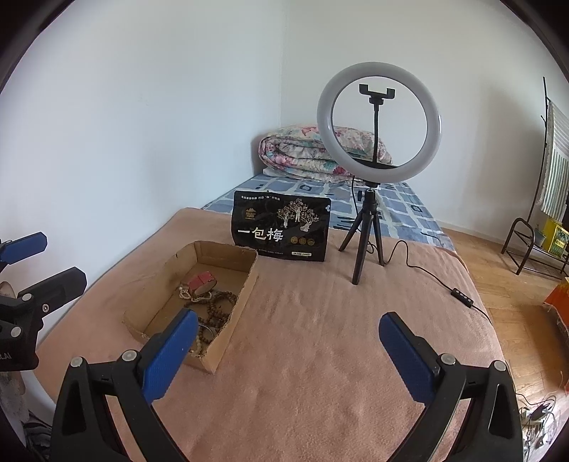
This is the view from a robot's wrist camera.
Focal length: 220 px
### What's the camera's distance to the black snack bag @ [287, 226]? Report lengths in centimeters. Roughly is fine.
52cm, roughly.

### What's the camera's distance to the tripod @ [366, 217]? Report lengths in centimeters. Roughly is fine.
45cm, roughly.

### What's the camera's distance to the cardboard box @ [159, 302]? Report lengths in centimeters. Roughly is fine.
36cm, roughly.

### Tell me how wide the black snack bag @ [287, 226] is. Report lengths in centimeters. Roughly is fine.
It measures about 15cm.

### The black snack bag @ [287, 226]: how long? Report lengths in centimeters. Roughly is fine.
Looks like 23cm.

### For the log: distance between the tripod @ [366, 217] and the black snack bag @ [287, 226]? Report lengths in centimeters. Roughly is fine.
Around 19cm.

